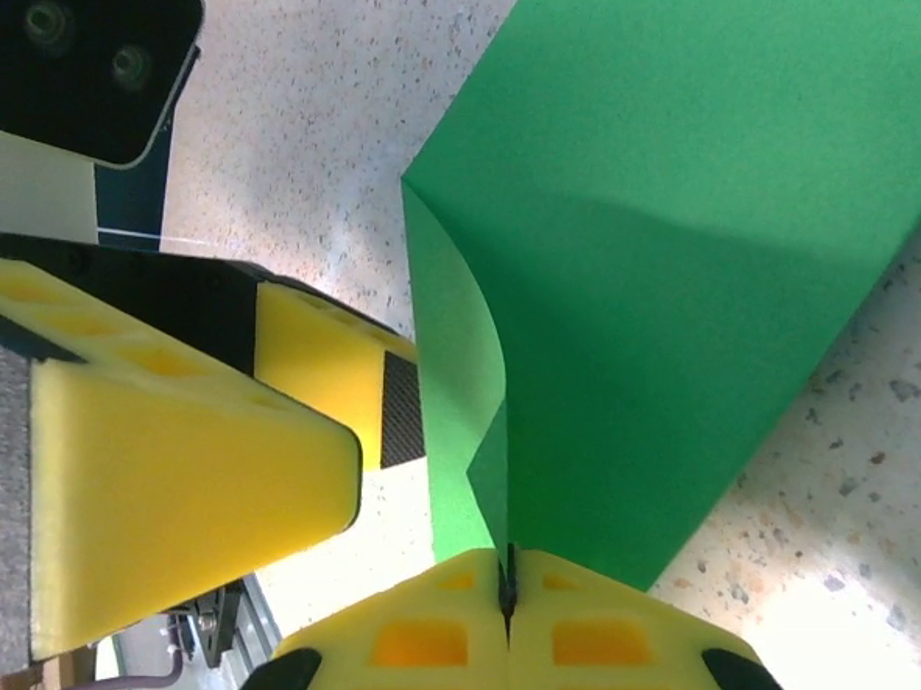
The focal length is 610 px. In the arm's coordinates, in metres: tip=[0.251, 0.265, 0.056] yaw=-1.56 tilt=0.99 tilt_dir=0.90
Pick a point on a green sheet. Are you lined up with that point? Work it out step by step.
Green sheet: at (677, 170)
Going straight down, the gripper lands at: (668, 544)
Gap right in the image ≈ 0.008 m
Gap up in the image ≈ 0.073 m
Image right, in the arm's axes = (cos(yaw), sin(yaw)) = (cos(-1.56), sin(-1.56)) = (0.011, -1.000)
Image up, in the arm's axes = (-sin(yaw), cos(yaw)) = (1.000, 0.011)
Move = gap right · image right + gap up · image up = 0.008 · (0.011, -1.000) + 0.073 · (1.000, 0.011) = (0.073, -0.007) m
Target = tip + move = (0.251, 0.265) + (0.073, -0.007) = (0.324, 0.258) m
Length of the move = √(0.073² + (-0.007)²) = 0.073 m
Lined up (within 0.02 m)? 0.073 ≥ 0.02, so no
